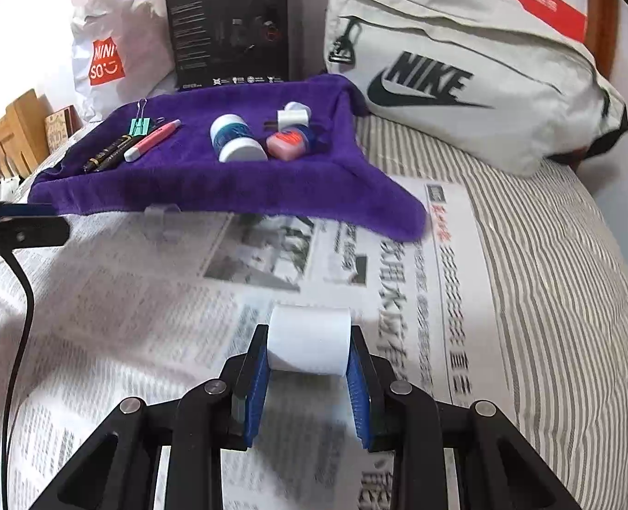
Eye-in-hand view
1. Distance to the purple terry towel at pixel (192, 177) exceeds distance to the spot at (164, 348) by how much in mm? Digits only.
51
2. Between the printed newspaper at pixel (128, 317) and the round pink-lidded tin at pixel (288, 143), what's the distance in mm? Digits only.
180
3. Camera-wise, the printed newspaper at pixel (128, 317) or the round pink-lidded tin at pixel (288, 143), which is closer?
printed newspaper
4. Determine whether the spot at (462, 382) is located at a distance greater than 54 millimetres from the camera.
Yes.
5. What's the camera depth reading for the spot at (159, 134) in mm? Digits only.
274
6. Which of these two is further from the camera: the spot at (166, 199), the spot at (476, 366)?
spot at (166, 199)
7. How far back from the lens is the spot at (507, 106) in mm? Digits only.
207
